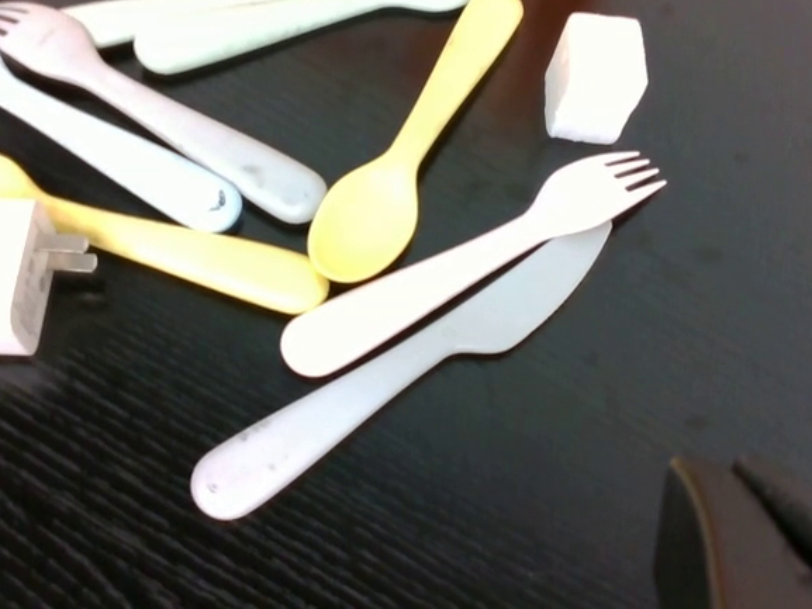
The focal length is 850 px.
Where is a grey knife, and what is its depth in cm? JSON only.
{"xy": [254, 464], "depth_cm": 25.5}
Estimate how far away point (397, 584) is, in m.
0.250
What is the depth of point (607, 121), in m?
0.320
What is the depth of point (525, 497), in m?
0.266
